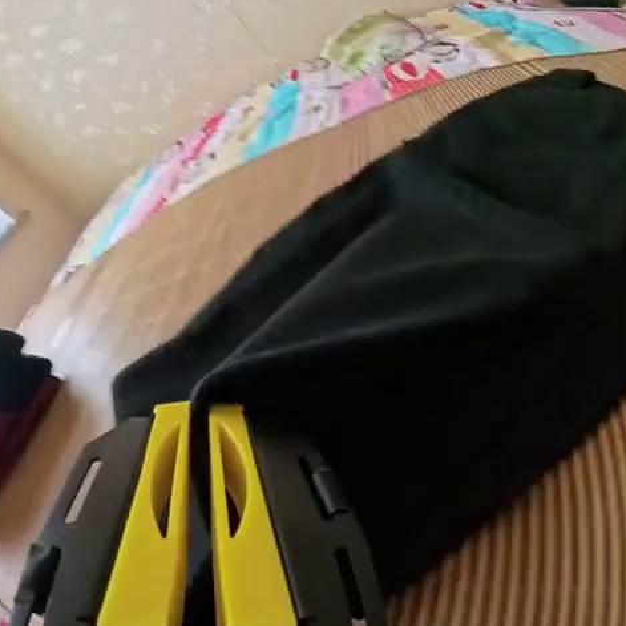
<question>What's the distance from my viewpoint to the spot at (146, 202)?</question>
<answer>992 millimetres</answer>
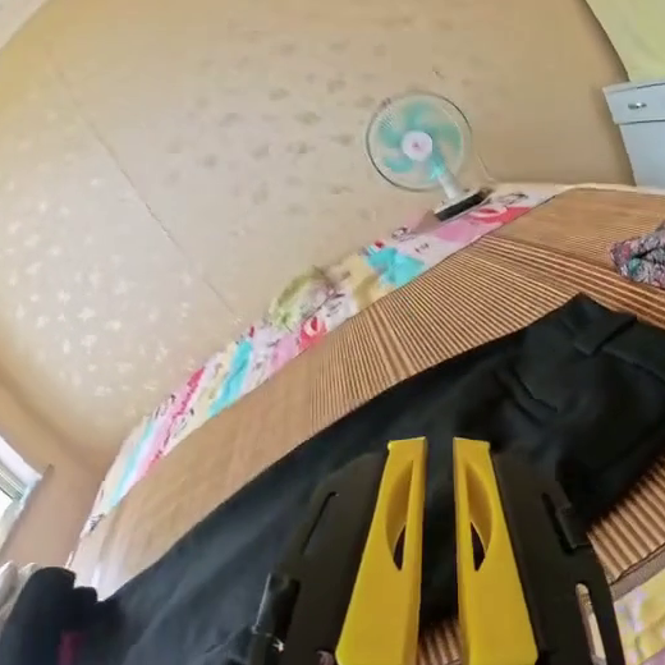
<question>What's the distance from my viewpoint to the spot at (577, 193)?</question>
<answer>722 millimetres</answer>
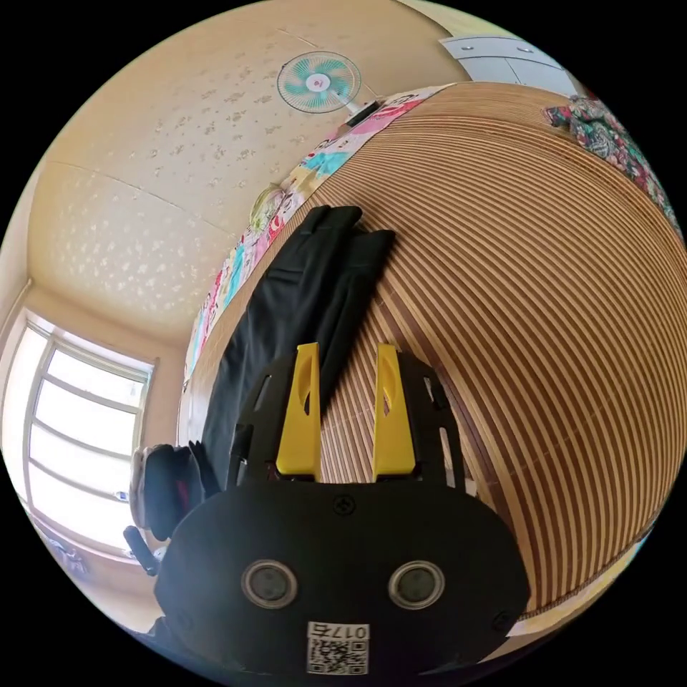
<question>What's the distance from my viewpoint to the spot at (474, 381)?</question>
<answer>111 millimetres</answer>
